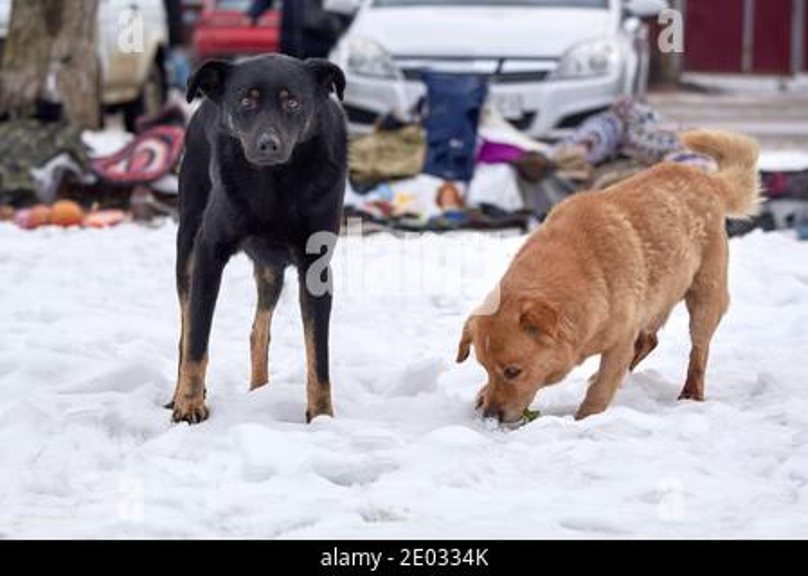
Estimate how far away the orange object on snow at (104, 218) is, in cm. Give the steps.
Endpoints: (81, 221), (127, 215)
Real size: about 33.2 cm
Size in pixels = sqrt((127 - 81)^2 + (221 - 215)^2) = 46 px
Focal length: about 1470 px
Depth = focal length * real size / size in pixels = 1470 * 33.2 / 46 = 1061.0 cm
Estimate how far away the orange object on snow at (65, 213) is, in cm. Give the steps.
Endpoints: (49, 213), (85, 213)
Real size: about 26.1 cm
Size in pixels = 85 - 49 = 36 px
Depth = focal length * real size / size in pixels = 1470 * 26.1 / 36 = 1065.8 cm
